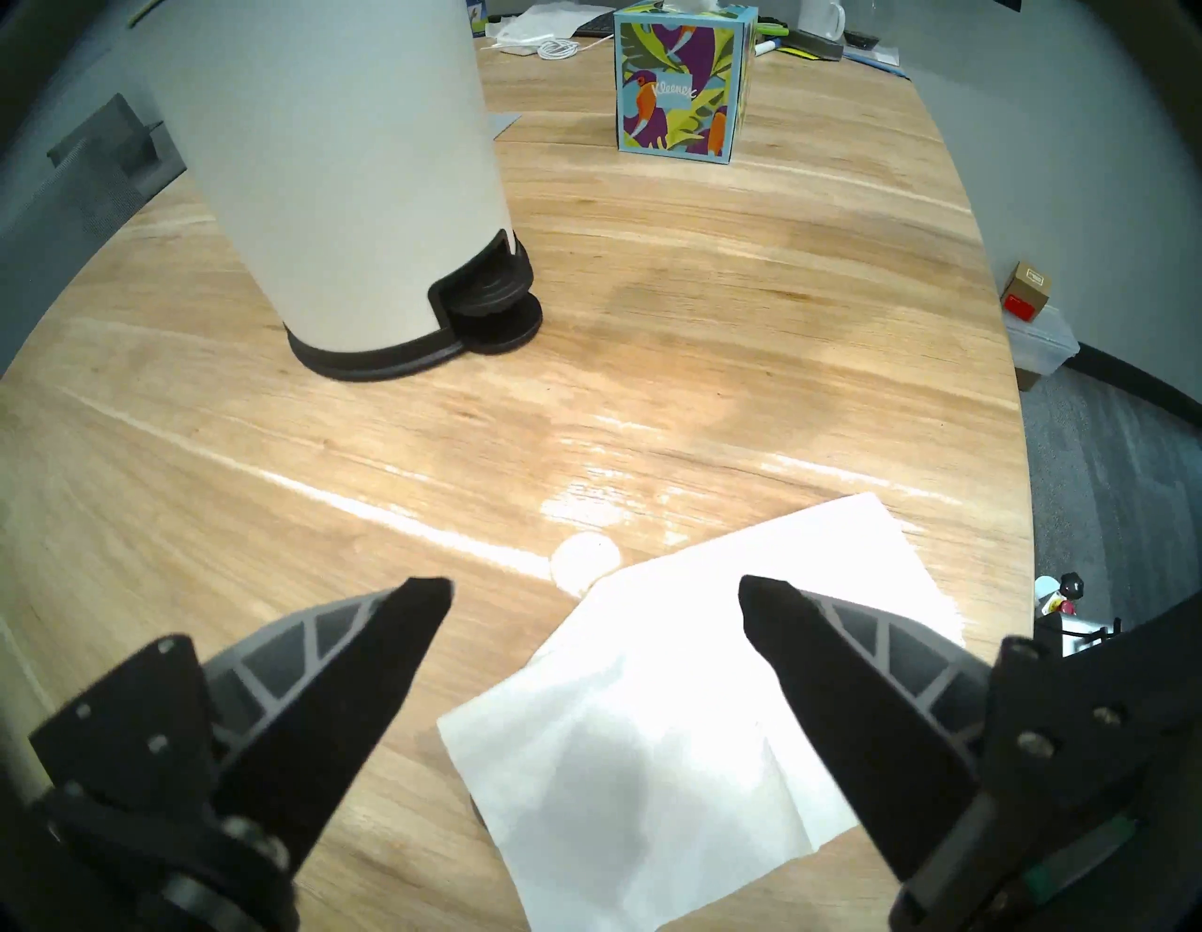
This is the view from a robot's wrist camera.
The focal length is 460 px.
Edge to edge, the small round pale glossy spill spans 3.3cm.
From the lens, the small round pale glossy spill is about 21.2cm away.
